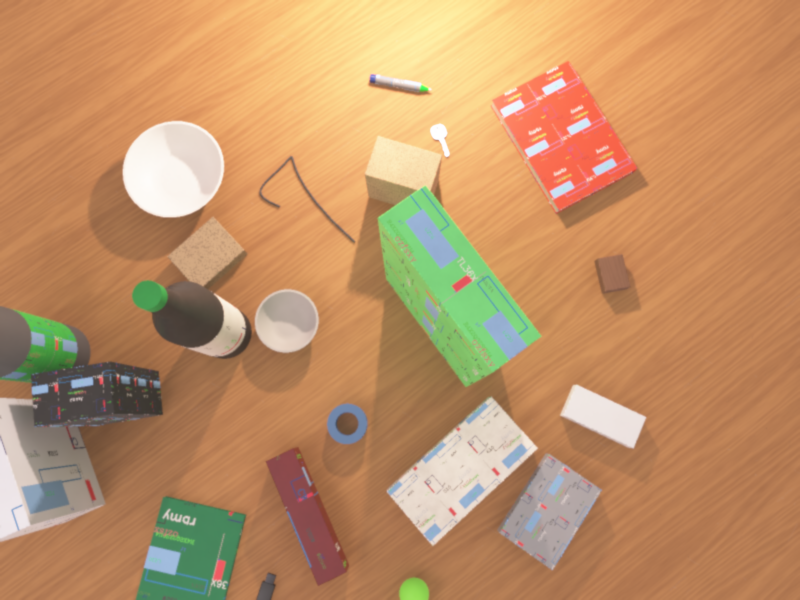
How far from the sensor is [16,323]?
31.22 inches

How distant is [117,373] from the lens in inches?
32.32

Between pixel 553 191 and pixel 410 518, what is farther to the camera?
pixel 553 191

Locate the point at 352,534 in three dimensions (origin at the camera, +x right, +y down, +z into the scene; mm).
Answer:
(-65, 323, 922)

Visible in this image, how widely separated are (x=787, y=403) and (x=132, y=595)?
94.9 cm

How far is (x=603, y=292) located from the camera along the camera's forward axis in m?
0.97

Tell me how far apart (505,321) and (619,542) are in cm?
44.5

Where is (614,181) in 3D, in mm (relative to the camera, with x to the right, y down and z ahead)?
(323, -178, 1007)

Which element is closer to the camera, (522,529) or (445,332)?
(445,332)

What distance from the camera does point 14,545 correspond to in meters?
0.92

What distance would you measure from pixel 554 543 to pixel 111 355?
67.5 cm

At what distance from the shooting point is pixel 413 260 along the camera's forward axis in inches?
26.67

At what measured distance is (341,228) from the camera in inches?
39.21

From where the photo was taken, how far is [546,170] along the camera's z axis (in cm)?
99.2

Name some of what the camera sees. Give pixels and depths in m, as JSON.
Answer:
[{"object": "box", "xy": [603, 416], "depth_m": 0.927}]

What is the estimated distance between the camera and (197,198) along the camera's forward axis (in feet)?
3.29

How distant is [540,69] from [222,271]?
0.58 m
